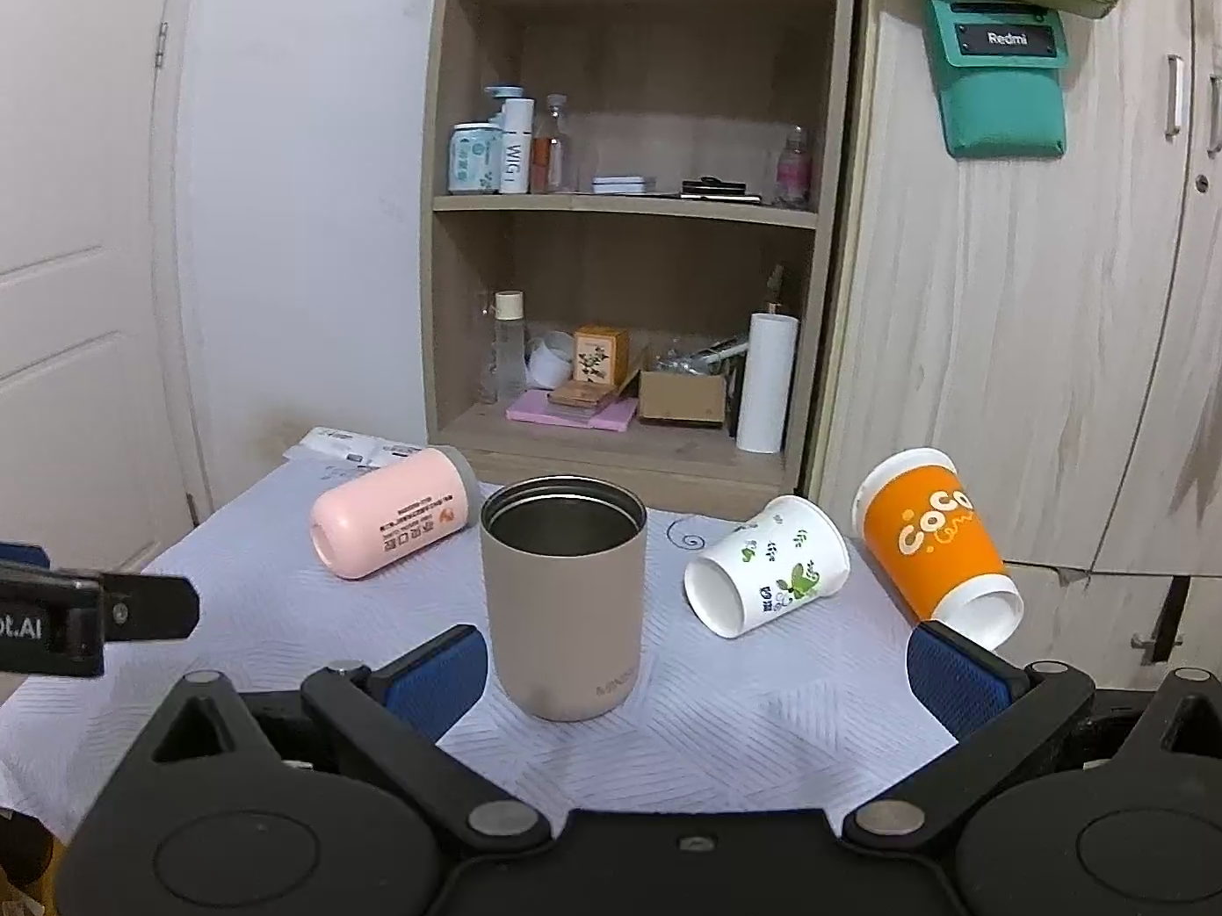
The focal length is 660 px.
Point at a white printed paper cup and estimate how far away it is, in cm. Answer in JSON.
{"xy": [788, 556], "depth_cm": 37.2}
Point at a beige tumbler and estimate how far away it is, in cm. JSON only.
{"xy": [563, 635], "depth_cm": 27.4}
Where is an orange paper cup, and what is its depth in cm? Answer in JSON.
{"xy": [914, 516], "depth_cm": 40.7}
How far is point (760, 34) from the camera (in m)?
0.798
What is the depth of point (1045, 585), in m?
0.758
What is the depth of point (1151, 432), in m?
0.647
